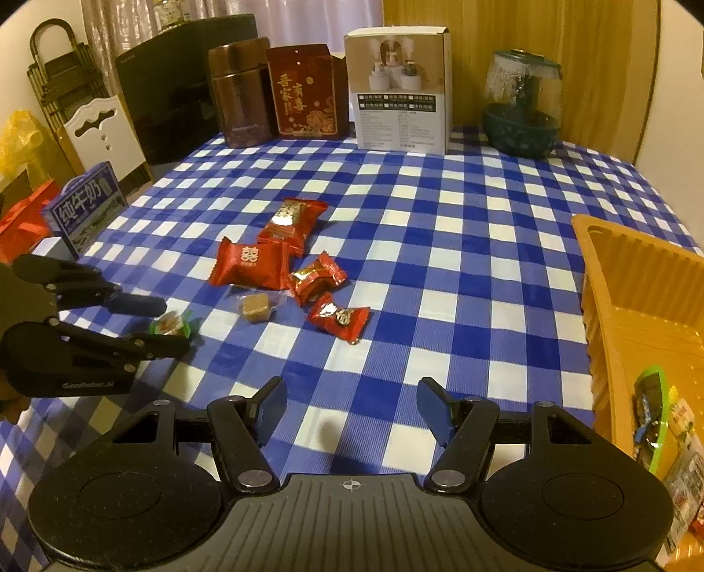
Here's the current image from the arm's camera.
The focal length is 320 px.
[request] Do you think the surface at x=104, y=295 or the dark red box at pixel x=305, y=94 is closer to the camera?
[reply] surface at x=104, y=295
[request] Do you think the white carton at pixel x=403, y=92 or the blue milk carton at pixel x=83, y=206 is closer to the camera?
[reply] white carton
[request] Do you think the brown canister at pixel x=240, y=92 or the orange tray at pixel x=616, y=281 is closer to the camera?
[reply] orange tray
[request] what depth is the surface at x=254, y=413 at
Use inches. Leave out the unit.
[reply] 3.6
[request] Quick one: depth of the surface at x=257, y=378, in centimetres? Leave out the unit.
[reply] 21.5
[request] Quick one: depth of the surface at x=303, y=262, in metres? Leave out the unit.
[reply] 0.294
